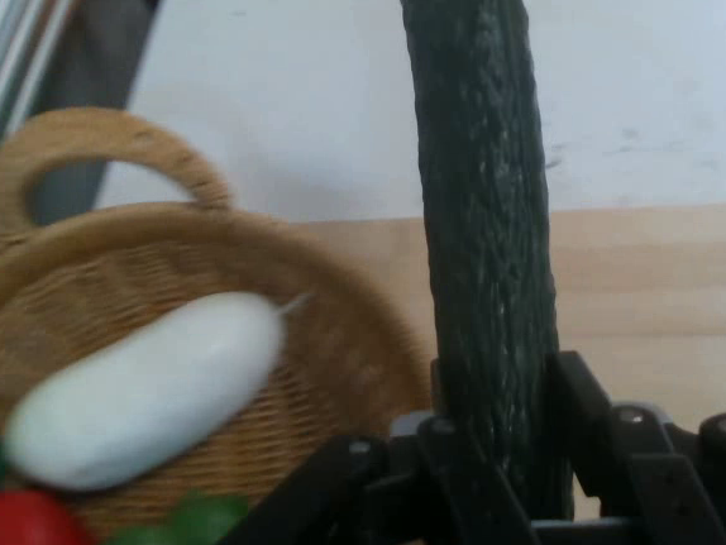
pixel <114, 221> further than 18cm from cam yes
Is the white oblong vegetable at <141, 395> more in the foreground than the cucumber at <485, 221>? no
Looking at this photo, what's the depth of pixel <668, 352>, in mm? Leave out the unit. 357
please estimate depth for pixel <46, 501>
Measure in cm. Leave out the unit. 31.5
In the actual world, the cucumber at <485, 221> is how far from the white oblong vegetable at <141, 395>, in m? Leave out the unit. 0.206
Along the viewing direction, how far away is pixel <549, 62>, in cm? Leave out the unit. 43.8
